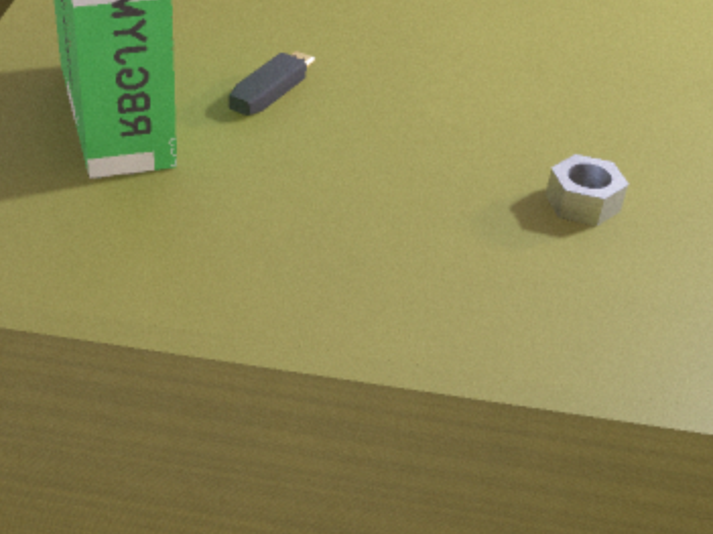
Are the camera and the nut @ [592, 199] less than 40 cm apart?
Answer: yep
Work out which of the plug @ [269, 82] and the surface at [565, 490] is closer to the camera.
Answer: the surface at [565, 490]
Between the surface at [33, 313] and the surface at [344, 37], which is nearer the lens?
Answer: the surface at [33, 313]
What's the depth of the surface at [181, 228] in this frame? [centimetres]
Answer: 32.3 cm
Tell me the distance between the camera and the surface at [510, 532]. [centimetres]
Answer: 31.0 cm
